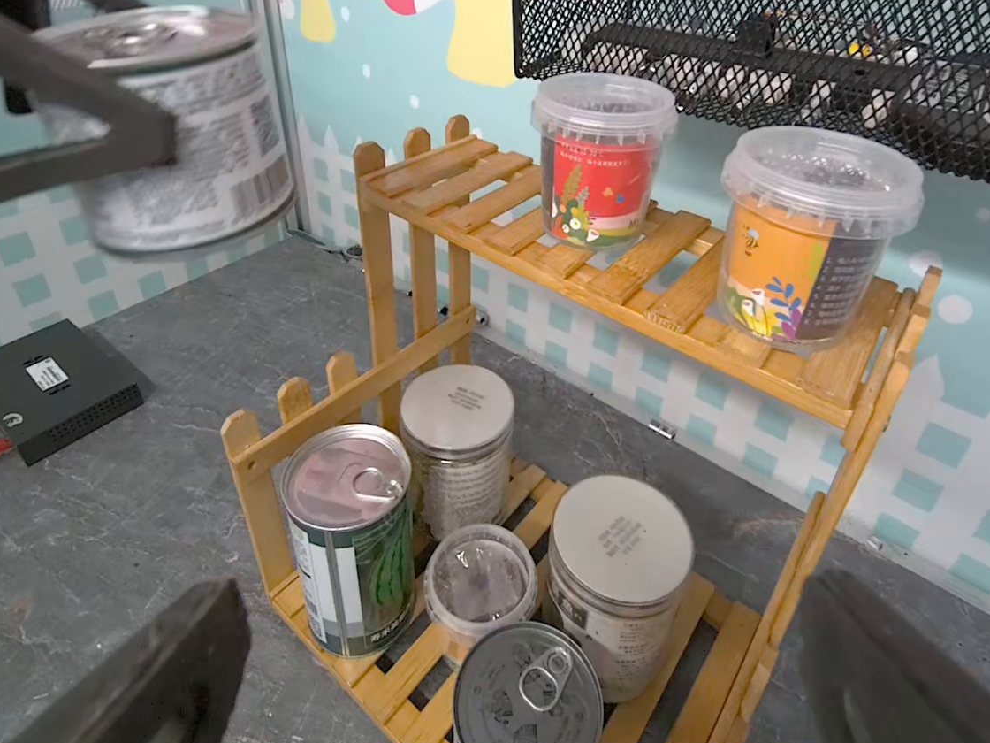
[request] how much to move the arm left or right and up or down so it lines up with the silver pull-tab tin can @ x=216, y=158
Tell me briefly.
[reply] Shift 102 mm to the left and 35 mm up.
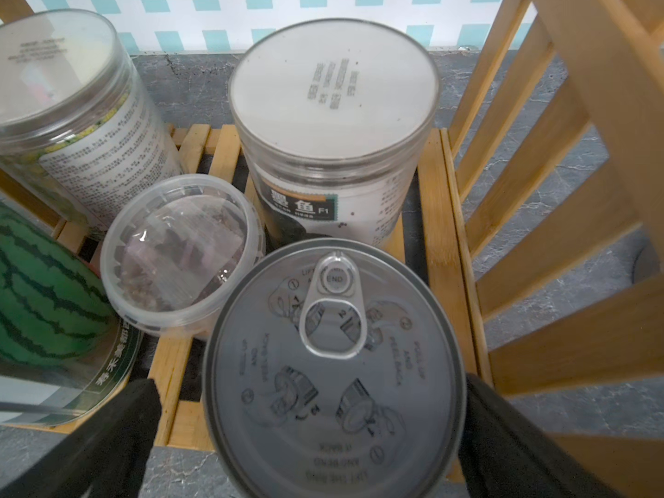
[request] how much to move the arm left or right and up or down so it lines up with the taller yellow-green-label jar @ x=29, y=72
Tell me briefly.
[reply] Shift 131 mm to the left and 83 mm up.
